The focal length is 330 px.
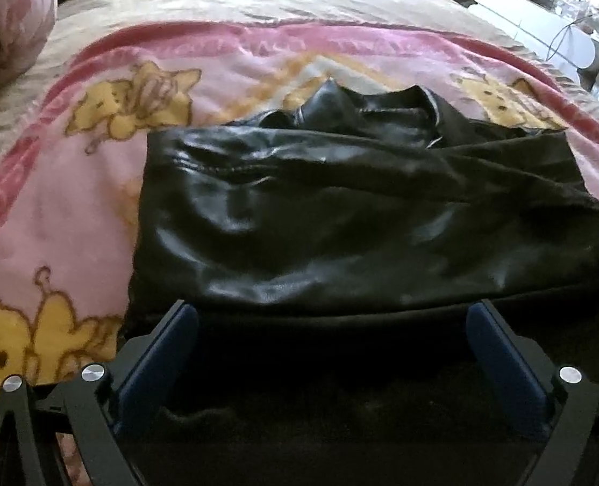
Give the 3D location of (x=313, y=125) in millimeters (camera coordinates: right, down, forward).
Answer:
(12, -111, 299)

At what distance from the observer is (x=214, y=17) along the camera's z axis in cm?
62.9

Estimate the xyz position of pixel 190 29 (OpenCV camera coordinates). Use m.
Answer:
(-0.219, -0.397, 0.511)

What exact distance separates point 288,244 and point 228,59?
15.32 inches

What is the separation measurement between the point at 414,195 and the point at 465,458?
0.185 metres

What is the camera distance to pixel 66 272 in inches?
8.61

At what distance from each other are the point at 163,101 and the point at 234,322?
0.314 meters

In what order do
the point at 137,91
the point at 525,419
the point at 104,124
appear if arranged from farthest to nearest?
the point at 137,91
the point at 104,124
the point at 525,419

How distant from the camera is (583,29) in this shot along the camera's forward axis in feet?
2.943

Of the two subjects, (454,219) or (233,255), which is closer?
(233,255)

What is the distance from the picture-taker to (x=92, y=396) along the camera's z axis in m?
0.062

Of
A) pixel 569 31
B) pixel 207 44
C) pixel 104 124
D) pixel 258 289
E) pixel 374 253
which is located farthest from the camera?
pixel 569 31

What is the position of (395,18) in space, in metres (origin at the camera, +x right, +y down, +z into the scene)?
(0.232, -0.565, 0.670)

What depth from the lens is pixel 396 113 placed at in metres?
0.350

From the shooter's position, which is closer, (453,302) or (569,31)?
(453,302)

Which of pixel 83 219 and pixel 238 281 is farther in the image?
pixel 83 219

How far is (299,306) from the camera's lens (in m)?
0.174

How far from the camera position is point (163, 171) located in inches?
8.82

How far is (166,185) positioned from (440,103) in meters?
0.298

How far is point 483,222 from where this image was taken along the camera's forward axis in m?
0.228

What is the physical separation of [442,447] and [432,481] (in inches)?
0.84

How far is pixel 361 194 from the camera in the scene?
0.229m
